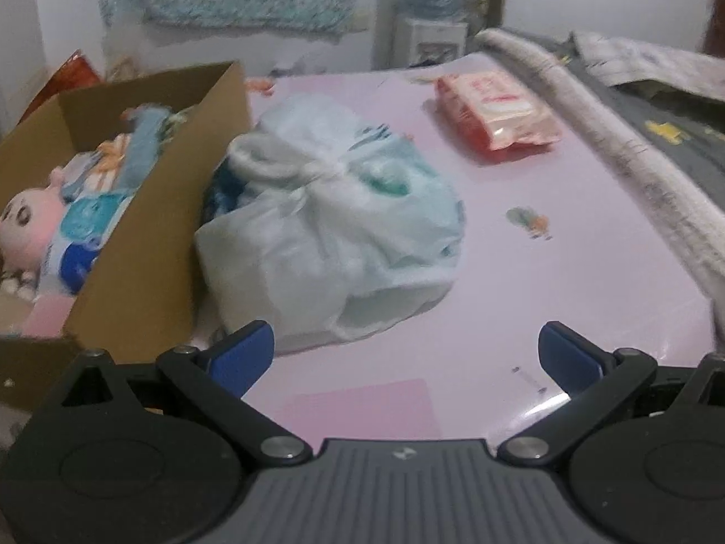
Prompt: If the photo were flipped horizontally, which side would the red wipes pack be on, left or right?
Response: left

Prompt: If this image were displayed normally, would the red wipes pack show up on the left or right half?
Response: right

